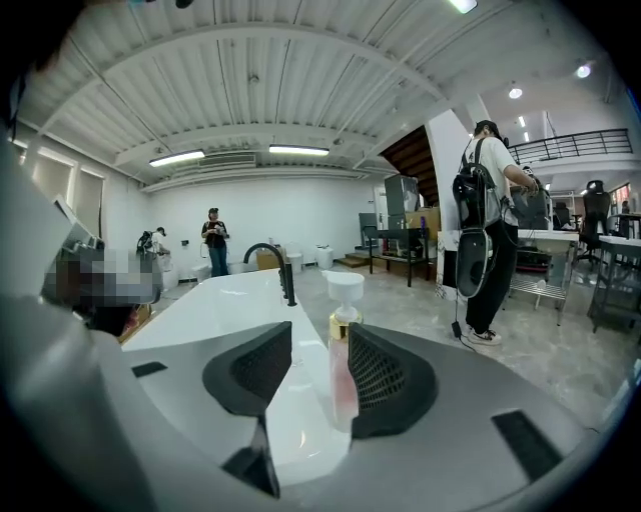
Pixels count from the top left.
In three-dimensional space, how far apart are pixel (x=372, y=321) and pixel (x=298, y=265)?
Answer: 2.43 metres
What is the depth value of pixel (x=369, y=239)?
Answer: 2.85 metres
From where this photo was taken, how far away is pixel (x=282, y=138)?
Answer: 2.57 metres
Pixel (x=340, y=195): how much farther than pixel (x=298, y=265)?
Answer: 0.74 metres
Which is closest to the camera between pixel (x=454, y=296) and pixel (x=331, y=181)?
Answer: pixel (x=454, y=296)
